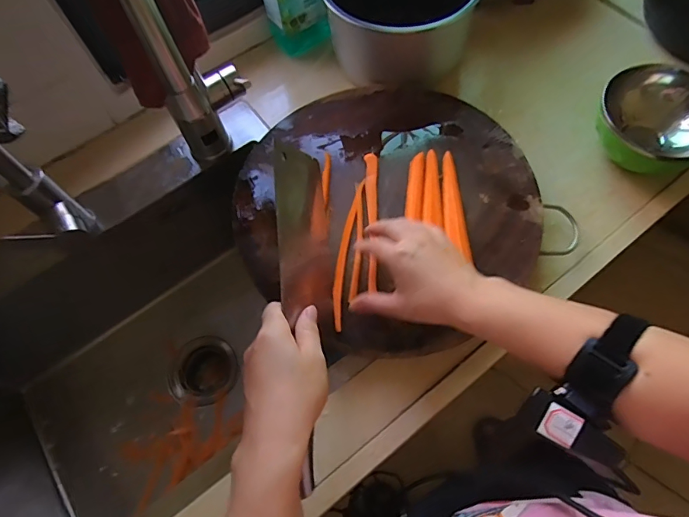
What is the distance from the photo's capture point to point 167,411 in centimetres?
70.7

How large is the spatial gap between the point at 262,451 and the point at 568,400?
0.225 meters

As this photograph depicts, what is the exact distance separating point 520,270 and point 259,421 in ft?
1.113

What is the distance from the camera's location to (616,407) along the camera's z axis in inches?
12.60

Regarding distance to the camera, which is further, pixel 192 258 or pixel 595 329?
pixel 192 258

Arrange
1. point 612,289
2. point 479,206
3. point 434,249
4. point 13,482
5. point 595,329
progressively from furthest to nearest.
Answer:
point 612,289 > point 13,482 > point 479,206 > point 434,249 > point 595,329

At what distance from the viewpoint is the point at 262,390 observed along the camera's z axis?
0.334m

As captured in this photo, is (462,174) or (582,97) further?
(582,97)

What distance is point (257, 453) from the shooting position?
0.311 meters

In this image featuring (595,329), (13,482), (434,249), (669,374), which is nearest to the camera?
(669,374)

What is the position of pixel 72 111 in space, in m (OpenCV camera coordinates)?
(-0.385, -0.208, 0.643)

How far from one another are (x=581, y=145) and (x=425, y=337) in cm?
36.0

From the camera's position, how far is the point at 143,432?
2.284 ft

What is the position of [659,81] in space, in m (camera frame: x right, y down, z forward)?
(0.379, -0.212, 0.548)

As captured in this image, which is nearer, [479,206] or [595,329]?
[595,329]

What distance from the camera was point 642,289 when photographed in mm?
1405

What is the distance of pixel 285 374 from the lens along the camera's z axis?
337 mm

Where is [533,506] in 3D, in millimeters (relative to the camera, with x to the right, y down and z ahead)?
(157, 206, 377)

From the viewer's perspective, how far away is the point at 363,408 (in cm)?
49.7

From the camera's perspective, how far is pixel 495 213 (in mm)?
537

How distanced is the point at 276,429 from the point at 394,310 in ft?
0.527

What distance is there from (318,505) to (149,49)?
1.390 feet

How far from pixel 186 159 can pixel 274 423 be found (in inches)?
17.92
